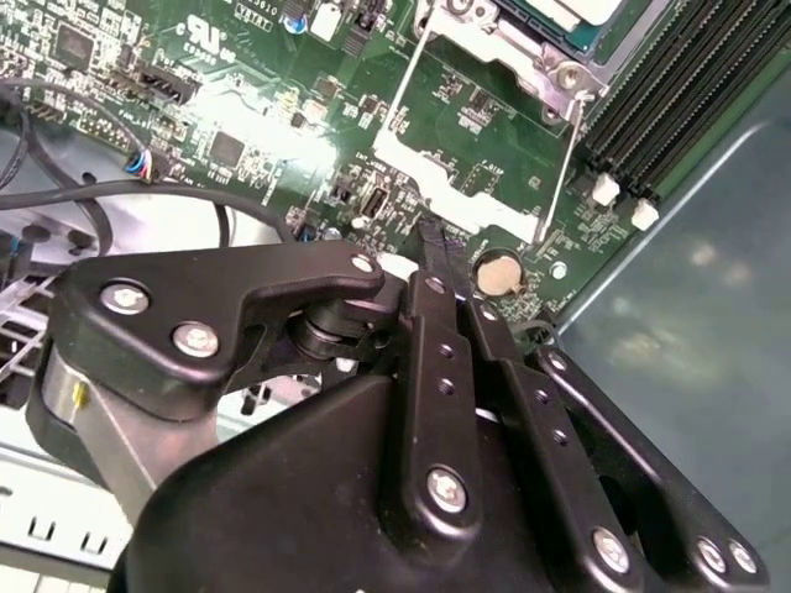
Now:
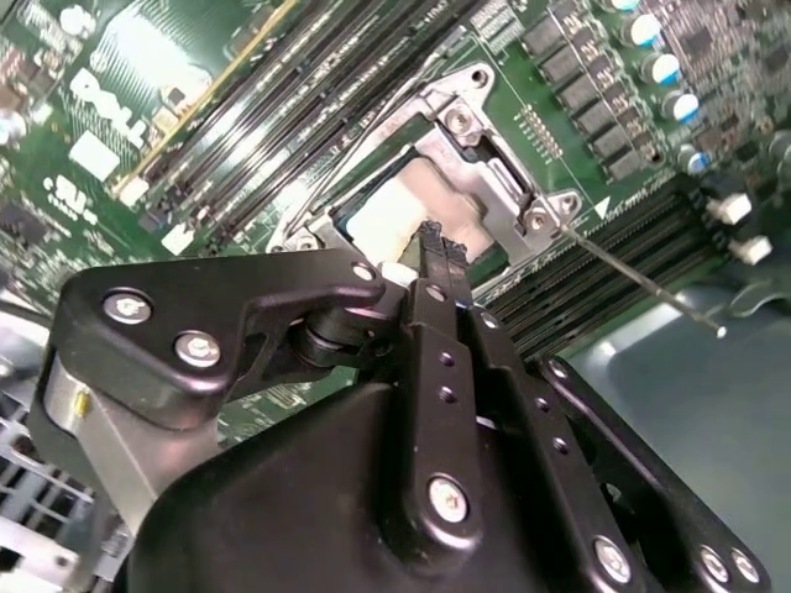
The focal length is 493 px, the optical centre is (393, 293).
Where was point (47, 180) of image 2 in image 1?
[179, 26]
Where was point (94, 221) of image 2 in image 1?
[232, 59]
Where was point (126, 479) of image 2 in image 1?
on the gripper
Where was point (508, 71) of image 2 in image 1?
out of view
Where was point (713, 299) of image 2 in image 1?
out of view
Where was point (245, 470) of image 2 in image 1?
on the gripper
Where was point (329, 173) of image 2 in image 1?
out of view
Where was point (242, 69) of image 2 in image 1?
out of view
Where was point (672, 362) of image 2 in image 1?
out of view
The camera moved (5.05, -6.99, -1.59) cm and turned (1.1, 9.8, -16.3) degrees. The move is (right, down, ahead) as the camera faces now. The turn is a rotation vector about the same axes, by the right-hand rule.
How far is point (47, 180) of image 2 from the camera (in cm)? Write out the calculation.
Match in image 1: (179, 26)
Lens distortion: small
Corrected for the turn = (179, 26) rotated by (-1.1, -9.8, 16.3) degrees = (166, -47)
Parallax in y = -47 - 180 = -227 px
Pixels from centre = -47 - 293 = -340 px
Depth = (focal length * move down - pixels from centre * move ahead) / parallax = (493 * (-6.99) - (-340) * (-1.59)) / (-227) = (-3446.07 - 540.6) / (-227) = -3986.67 / (-227) = 17.6 cm
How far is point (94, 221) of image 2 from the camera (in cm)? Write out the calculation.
Match in image 1: (232, 59)
Lens distortion: small
Corrected for the turn = (232, 59) rotated by (-1.1, -9.8, 16.3) degrees = (213, 7)
Parallax in y = 7 - 221 = -214 px
Pixels from centre = 7 - 293 = -286 px
Depth = (focal length * move down - pixels from centre * move ahead) / parallax = (493 * (-6.99) - (-286) * (-1.59)) / (-214) = (-3446.07 - 454.74) / (-214) = -3900.81 / (-214) = 18.2 cm
